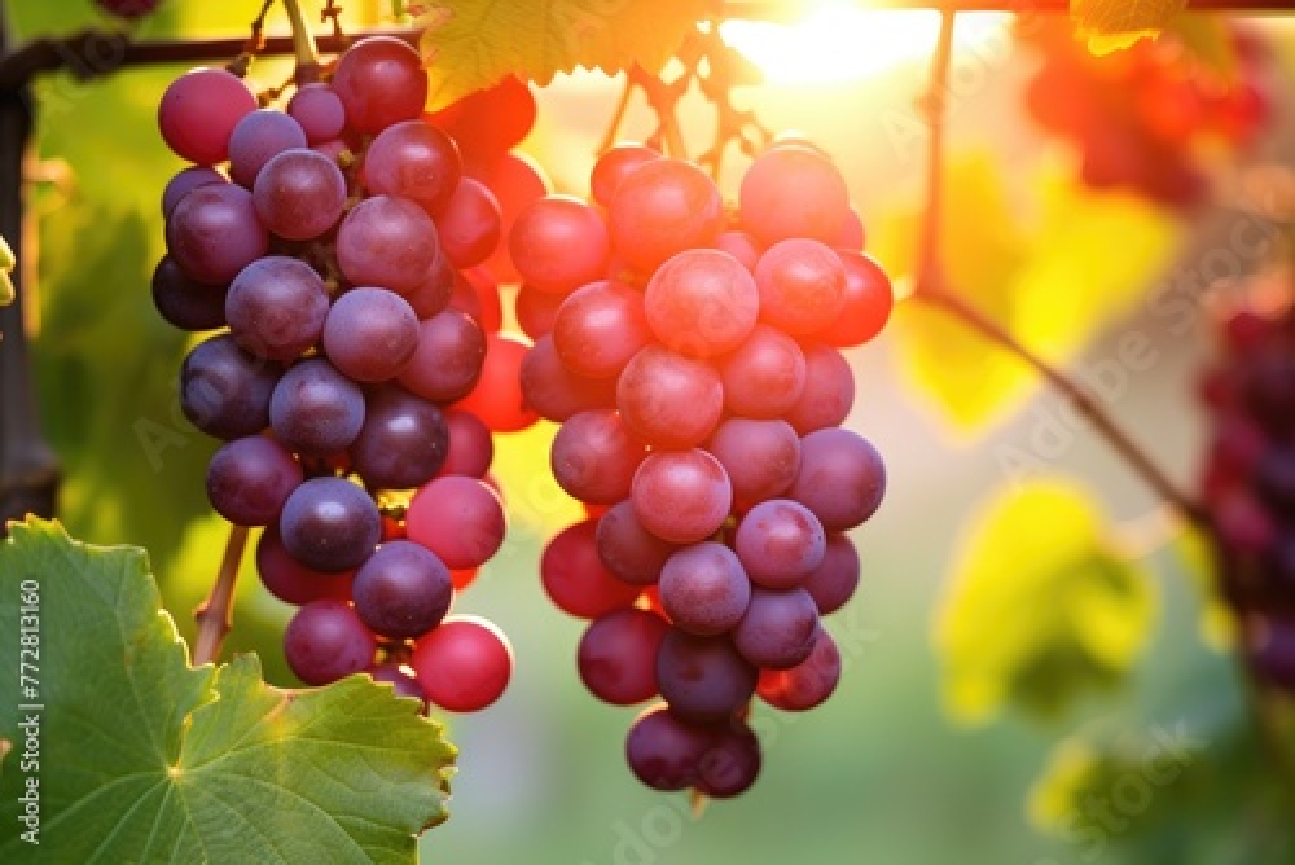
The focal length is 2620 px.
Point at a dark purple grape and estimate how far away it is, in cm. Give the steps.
Pixel: (226, 389)
Endpoints: (190, 353), (265, 426)
Size in pixels = sqrt((265 - 190)**2 + (426 - 353)**2) = 105 px
Physical size ~ 2.3 cm
Distance from the camera = focal length * physical size / size in pixels = 2620 * 2.3 / 105 = 57.4 cm
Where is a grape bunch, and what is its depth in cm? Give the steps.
Pixel: (345, 358)
Endpoints: (293, 94), (413, 695)
Size in pixels = sqrt((413 - 293)**2 + (695 - 94)**2) = 613 px
Physical size ~ 13.5 cm
Distance from the camera = focal length * physical size / size in pixels = 2620 * 13.5 / 613 = 57.7 cm
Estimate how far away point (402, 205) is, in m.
0.574
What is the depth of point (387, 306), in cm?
56.7
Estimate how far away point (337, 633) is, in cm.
58.4
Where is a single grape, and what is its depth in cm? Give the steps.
Pixel: (700, 304)
Endpoints: (643, 301), (760, 304)
Size in pixels = sqrt((760 - 643)**2 + (304 - 301)**2) = 117 px
Physical size ~ 2.5 cm
Distance from the camera = focal length * physical size / size in pixels = 2620 * 2.5 / 117 = 56.0 cm
